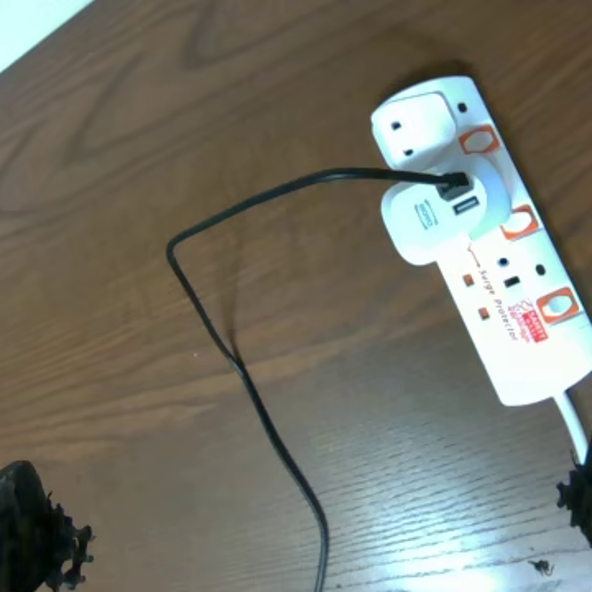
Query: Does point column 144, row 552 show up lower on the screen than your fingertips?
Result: Yes.
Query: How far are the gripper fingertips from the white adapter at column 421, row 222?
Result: 240 millimetres.
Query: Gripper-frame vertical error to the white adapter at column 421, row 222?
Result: Down: 20 millimetres.
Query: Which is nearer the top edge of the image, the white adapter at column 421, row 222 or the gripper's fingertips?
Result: The white adapter at column 421, row 222.
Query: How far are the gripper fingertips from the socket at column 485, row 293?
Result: 261 millimetres.
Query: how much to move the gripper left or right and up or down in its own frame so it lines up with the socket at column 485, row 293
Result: Right: 115 millimetres, down: 64 millimetres.
